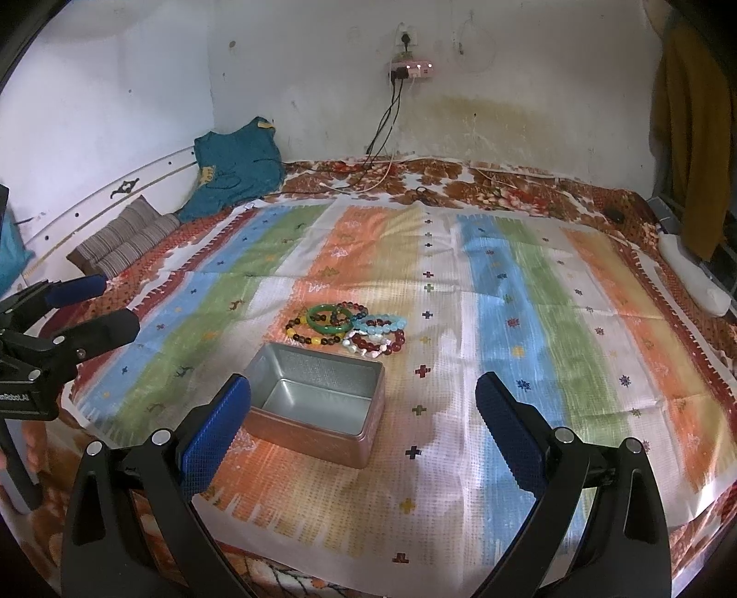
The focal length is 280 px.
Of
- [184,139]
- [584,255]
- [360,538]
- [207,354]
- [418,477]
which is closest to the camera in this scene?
[360,538]

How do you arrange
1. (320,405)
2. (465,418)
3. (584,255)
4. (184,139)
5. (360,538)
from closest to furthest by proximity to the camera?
(360,538)
(465,418)
(320,405)
(584,255)
(184,139)

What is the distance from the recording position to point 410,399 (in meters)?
0.313

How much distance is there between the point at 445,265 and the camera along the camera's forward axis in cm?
53.4

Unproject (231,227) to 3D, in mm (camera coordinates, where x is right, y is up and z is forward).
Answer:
(-405, 219, 750)

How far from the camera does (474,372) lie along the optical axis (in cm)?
34.2

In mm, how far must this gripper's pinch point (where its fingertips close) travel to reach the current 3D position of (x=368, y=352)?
255

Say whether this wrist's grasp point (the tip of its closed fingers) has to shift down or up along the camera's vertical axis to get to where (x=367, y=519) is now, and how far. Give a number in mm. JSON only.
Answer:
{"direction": "down", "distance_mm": 159}

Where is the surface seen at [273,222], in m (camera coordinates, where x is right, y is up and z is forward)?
(-0.266, 0.221, 0.747)

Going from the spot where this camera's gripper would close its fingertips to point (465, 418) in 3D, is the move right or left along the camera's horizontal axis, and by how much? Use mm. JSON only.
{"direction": "right", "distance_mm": 108}

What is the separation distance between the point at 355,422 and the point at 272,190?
929 millimetres

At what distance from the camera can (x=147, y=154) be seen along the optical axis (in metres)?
0.762

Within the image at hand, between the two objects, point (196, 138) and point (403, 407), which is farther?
point (196, 138)

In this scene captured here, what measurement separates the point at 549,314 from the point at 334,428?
0.386 m

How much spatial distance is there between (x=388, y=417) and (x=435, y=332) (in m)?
0.153

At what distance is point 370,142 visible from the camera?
103.1 cm

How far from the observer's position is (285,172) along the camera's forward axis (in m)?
1.058

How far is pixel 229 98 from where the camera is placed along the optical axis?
0.996 m

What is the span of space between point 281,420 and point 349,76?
3.893ft

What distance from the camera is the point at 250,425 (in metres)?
0.258

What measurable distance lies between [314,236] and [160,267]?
43.4 cm

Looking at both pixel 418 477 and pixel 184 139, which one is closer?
pixel 418 477

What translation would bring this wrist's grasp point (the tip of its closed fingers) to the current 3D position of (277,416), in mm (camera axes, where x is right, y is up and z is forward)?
(-83, -67, 101)

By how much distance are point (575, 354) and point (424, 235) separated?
421mm

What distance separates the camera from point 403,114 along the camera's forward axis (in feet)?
3.034

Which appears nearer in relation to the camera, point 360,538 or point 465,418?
point 360,538

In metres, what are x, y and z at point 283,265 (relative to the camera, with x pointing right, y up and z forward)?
(-0.173, 0.073, 0.558)
